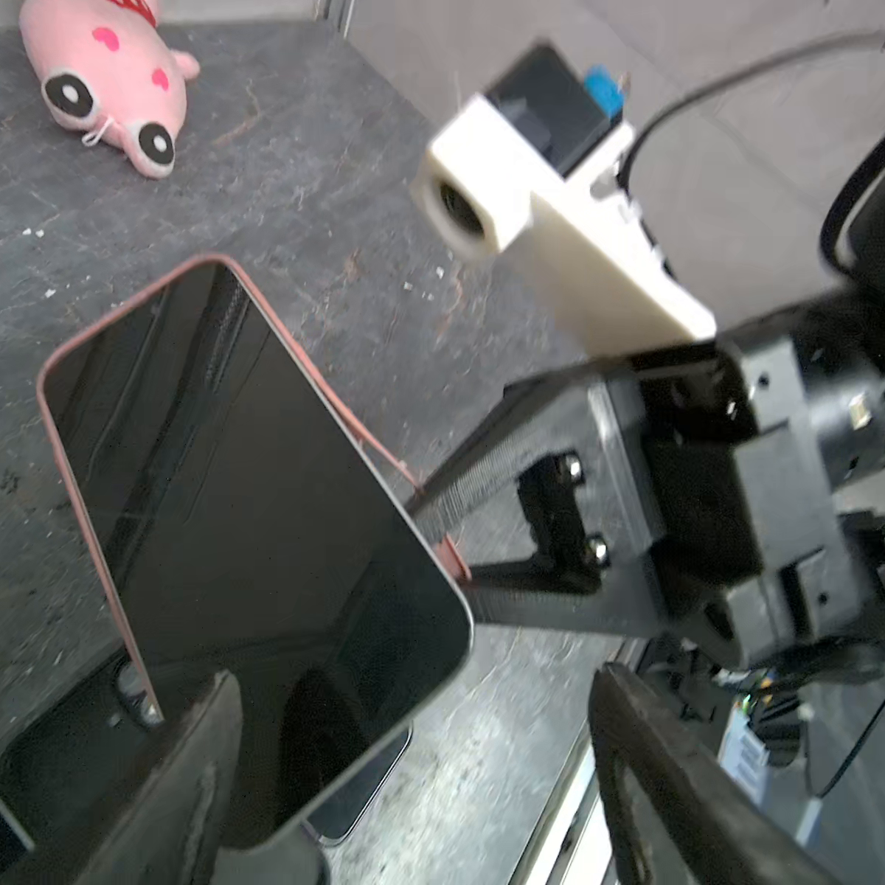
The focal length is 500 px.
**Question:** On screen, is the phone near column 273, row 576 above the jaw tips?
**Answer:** Yes.

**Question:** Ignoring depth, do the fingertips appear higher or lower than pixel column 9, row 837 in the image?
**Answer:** Higher.

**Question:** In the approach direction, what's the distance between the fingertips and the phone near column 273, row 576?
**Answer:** Around 3.6 cm.

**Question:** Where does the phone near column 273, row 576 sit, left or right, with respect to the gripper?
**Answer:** Left.

